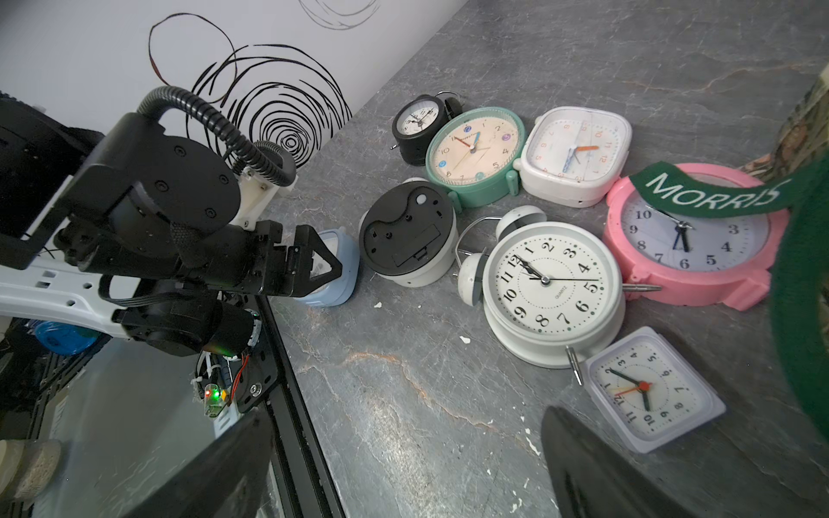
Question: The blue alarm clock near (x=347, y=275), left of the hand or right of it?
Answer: Should be left.

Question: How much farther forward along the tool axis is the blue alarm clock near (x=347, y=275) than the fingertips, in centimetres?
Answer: 24.9 cm forward.

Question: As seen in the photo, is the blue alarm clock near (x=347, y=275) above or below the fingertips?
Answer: The blue alarm clock near (x=347, y=275) appears above the fingertips in the photo.

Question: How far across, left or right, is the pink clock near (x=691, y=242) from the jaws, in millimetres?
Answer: Probably 224 mm to the right.

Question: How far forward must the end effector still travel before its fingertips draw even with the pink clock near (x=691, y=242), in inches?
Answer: 5.8 in or so.

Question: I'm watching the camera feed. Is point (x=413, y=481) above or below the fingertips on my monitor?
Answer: In the image, point (x=413, y=481) is below the fingertips.

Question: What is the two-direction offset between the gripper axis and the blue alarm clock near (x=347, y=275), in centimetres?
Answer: Shift 7.5 cm to the left and 9.0 cm down.

